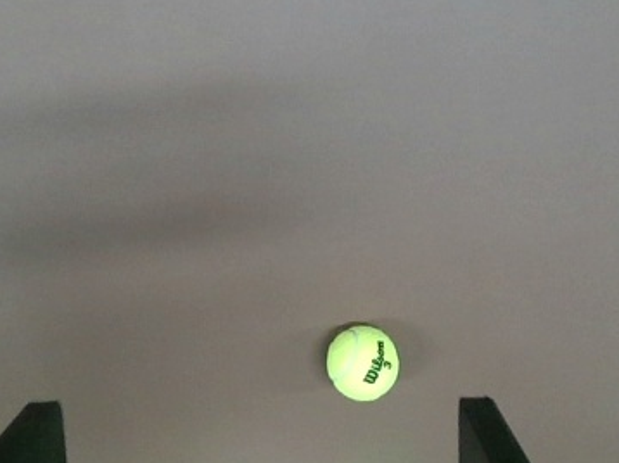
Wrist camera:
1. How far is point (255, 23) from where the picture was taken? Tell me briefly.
From the lens, point (255, 23) is about 563 mm away.
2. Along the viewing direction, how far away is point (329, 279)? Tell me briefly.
The distance between the lens and point (329, 279) is 650 mm.
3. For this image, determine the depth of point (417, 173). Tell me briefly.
The range from the camera to point (417, 173) is 615 mm.
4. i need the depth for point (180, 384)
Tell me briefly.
In camera coordinates, point (180, 384) has a depth of 686 mm.
